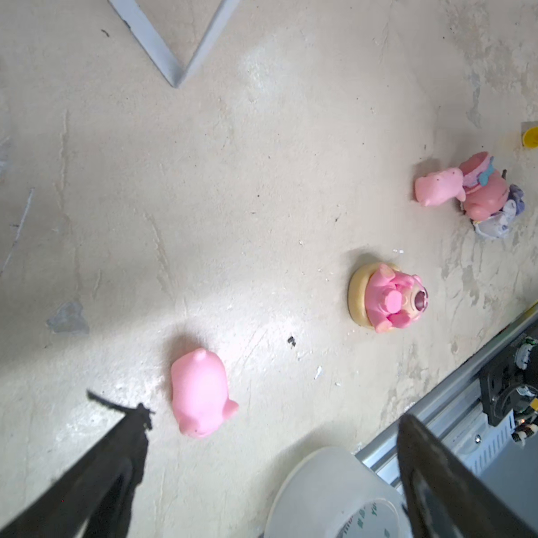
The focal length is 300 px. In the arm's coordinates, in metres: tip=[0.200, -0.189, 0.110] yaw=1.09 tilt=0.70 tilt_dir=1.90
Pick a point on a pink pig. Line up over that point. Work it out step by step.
Pink pig: at (204, 406)
Going straight down, the gripper lands at: (196, 365)
Error right in the image ≈ 0.004 m
Error up in the image ≈ -0.021 m
Image right, in the arm's axes = (cos(yaw), sin(yaw)) = (cos(1.09), sin(1.09)) = (0.462, 0.887)
Image up, in the arm's axes = (-sin(yaw), cos(yaw)) = (-0.887, 0.462)
Move = error right × image right + error up × image up = 0.004 × (0.462, 0.887) + (-0.021) × (-0.887, 0.462) = (0.020, -0.006) m
Goal = tip + move = (0.200, -0.189) + (0.020, -0.006) = (0.220, -0.195) m
Distance to move = √(0.020² + (-0.006)²) = 0.021 m
Lined up before moving (within 0.02 m)? 0.021 ≥ 0.02, so no
